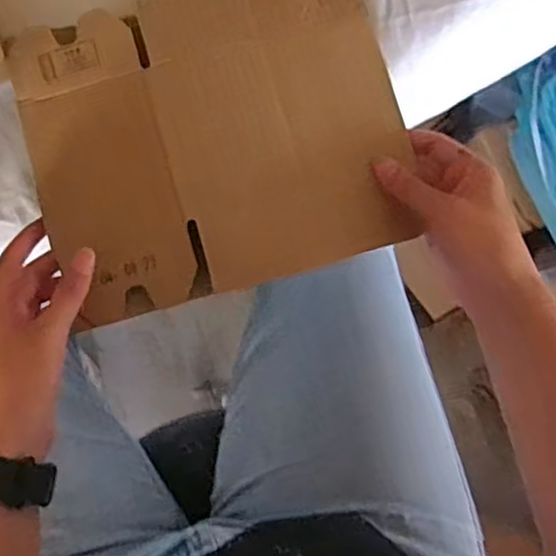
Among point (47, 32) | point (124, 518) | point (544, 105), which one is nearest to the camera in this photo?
point (47, 32)

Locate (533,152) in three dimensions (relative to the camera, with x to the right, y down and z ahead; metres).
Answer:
(0.314, -0.167, 0.880)

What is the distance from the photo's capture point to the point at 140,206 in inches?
15.98

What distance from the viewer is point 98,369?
40.32 inches

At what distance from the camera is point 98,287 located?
0.398 meters

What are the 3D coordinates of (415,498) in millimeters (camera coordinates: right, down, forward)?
(95, 162, 528)

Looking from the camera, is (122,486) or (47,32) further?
(122,486)

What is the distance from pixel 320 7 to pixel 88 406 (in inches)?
14.71

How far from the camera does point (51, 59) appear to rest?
0.396m

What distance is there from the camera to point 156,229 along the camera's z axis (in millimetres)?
407

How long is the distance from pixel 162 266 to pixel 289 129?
12.9cm

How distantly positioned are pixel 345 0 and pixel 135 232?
0.751ft

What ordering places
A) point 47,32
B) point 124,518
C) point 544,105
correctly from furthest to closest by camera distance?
point 544,105 → point 124,518 → point 47,32

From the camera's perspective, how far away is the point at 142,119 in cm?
40.5

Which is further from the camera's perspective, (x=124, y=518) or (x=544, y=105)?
(x=544, y=105)

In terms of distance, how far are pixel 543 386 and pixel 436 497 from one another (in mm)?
160

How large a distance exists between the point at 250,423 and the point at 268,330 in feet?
0.267

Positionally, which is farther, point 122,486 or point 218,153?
point 122,486

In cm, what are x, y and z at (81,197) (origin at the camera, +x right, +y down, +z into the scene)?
(-13.2, -5.4, 40.0)

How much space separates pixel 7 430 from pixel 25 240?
0.407ft

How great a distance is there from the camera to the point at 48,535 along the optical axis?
480 mm

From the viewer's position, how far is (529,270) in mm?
427

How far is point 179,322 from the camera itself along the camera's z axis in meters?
1.035
